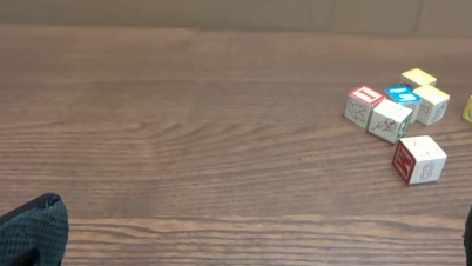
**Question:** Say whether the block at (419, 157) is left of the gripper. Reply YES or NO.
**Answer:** NO.

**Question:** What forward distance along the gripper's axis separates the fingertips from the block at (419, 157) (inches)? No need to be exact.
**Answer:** 8

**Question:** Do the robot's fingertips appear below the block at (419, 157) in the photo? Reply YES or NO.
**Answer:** YES.

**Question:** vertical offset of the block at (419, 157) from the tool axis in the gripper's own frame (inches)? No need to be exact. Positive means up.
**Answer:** -5

